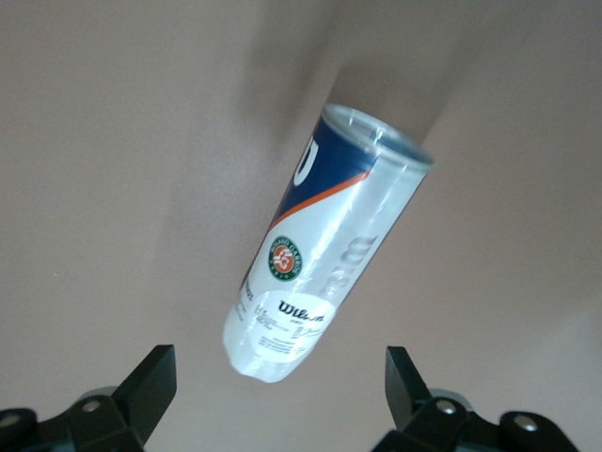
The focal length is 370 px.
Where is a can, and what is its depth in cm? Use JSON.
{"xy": [360, 169], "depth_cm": 19.9}
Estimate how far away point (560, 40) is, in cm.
22.9
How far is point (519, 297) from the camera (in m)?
0.33
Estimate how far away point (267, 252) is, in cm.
24.3
